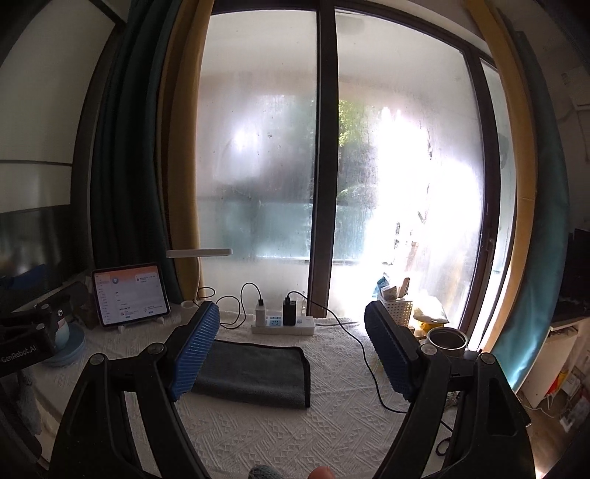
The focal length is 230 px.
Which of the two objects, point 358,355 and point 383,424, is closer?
point 383,424

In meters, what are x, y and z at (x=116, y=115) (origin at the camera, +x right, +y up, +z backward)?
(-0.619, 0.444, -0.526)

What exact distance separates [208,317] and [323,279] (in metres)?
0.737

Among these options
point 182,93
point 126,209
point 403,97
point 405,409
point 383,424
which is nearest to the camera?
point 383,424

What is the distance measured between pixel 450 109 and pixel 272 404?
1.240m

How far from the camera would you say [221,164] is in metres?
0.780

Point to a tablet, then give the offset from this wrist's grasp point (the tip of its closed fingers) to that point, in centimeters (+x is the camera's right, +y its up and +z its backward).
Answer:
(129, 299), offset (-50.9, -14.3, -43.3)

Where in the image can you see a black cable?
[369,365]

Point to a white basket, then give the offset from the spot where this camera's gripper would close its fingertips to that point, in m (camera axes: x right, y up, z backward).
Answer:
[396,311], offset (0.314, -0.174, -0.477)

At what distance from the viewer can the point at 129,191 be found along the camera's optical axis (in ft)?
2.036

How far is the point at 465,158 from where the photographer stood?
752 millimetres

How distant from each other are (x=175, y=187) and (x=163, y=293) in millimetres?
346

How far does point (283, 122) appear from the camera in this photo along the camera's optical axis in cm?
75.8

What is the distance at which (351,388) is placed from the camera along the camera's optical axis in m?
0.414

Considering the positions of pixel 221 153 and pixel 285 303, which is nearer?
pixel 285 303

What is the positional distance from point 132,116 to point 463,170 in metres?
1.333

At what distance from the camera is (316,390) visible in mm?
416

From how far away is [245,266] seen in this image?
2.812 ft

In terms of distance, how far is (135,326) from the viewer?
554 mm

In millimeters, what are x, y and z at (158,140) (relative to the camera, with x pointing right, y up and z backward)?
(-407, 307, -555)
